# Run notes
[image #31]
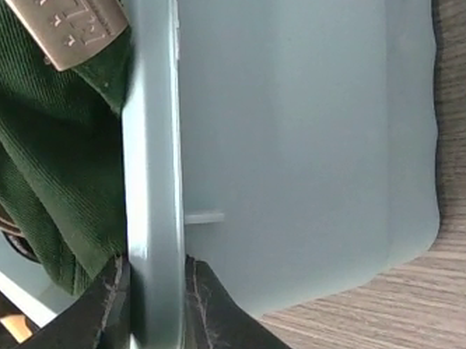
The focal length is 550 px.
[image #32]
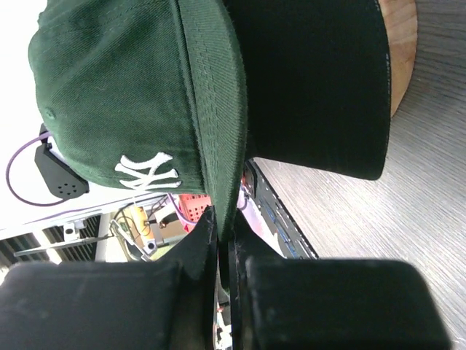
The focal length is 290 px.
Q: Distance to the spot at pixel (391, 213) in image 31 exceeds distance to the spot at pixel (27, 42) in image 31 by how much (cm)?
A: 8.5 centimetres
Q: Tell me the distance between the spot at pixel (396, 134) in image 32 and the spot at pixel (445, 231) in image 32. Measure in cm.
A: 7.3 centimetres
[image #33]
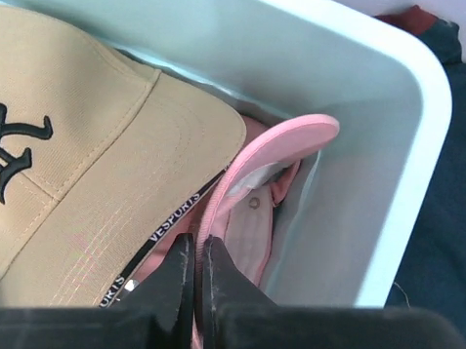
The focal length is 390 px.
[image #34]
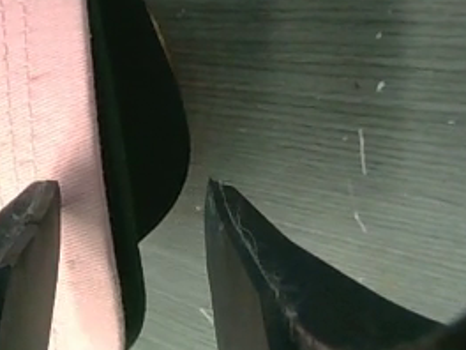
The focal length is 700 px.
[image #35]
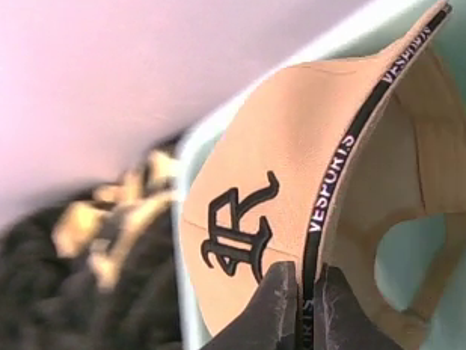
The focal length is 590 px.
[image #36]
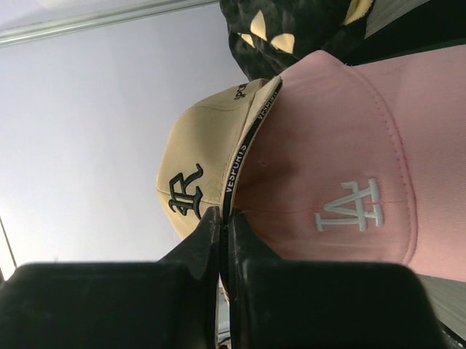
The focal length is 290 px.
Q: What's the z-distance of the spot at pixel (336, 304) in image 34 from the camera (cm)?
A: 8.5 centimetres
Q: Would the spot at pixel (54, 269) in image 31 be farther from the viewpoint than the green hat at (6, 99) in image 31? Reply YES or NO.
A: YES
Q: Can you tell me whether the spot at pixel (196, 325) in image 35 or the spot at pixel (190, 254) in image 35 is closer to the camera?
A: the spot at pixel (190, 254) in image 35
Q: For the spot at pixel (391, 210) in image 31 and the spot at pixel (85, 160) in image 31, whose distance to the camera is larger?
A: the spot at pixel (391, 210) in image 31
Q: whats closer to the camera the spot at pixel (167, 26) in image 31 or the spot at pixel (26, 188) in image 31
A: the spot at pixel (167, 26) in image 31
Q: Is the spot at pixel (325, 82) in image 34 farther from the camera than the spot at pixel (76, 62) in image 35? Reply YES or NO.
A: NO
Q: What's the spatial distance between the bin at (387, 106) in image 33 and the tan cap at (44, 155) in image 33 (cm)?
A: 15.5 centimetres
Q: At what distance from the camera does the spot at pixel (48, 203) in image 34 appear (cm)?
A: 12.9 centimetres
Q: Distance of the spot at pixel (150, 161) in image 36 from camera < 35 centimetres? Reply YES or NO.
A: NO
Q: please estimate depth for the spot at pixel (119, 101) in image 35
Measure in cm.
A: 52.0 centimetres
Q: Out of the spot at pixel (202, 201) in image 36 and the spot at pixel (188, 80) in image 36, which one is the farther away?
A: the spot at pixel (188, 80) in image 36
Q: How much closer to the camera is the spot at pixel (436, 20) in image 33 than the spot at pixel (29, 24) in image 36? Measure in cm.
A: 48.6 centimetres
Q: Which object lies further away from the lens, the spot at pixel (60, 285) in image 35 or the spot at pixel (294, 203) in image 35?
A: the spot at pixel (60, 285) in image 35
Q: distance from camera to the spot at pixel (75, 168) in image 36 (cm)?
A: 84.3 centimetres
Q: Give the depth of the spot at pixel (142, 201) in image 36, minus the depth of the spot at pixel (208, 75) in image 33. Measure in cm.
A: 63.7 centimetres
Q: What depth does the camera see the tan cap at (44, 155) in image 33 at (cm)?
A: 17.4 centimetres
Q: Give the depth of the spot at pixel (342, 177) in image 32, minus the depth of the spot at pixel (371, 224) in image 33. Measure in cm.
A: 13.6 centimetres
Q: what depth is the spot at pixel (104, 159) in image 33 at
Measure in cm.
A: 17.8 centimetres
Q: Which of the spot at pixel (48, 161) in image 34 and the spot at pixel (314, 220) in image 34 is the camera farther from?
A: the spot at pixel (314, 220) in image 34
